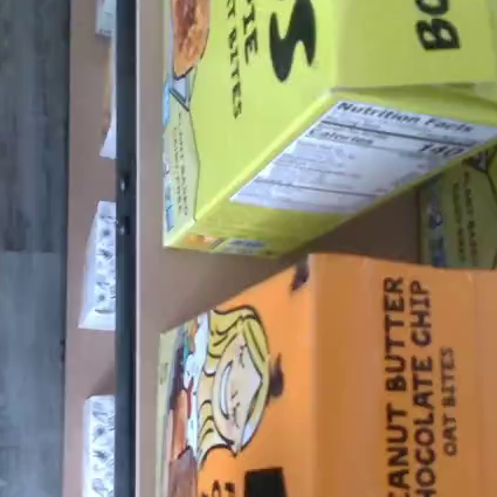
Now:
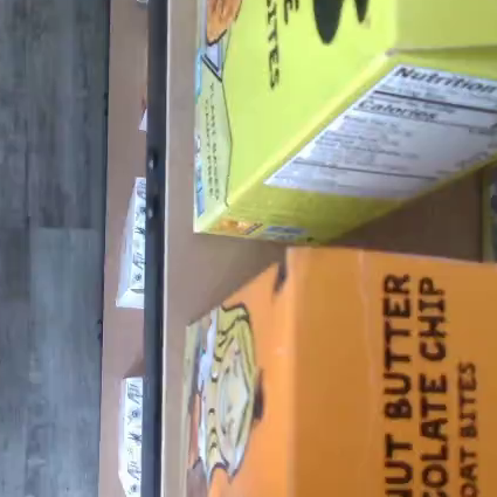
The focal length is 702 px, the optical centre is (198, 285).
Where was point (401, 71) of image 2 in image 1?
[343, 105]
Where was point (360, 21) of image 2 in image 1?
[309, 64]
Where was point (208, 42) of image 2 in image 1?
[176, 77]
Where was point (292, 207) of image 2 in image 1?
[253, 222]
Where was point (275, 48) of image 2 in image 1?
[237, 83]
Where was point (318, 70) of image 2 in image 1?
[275, 103]
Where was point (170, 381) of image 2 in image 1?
[143, 383]
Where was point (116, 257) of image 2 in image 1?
[78, 280]
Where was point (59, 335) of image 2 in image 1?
[21, 357]
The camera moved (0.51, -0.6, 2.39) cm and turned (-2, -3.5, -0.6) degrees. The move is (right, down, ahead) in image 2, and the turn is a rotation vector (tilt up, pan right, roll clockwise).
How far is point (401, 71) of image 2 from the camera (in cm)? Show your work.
Same point in image 1: (343, 105)
Lens distortion: small
Without the rotation = (343, 105) rotated by (2, 3.5, 0.6) degrees = (392, 78)
Disparity in x = 392 − 401 = -9 px, too small to triangulate
Depth by eye ≈ 12.1 cm
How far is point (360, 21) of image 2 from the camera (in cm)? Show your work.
Same point in image 1: (309, 64)
Lens distortion: small
Without the rotation = (309, 64) rotated by (2, 3.5, 0.6) degrees = (358, 35)
Disparity in y = 35 − 21 = 14 px
Pixels from centre = 35 − 285 = -250 px
Depth = (focal length × move down − pixels from centre × move ahead) / disparity = (702 × (-0.6) − (-250) × 2.39) / 14 = (-421.2 − (-597.5)) / 14 = 176.3 / 14 = 12.6 cm
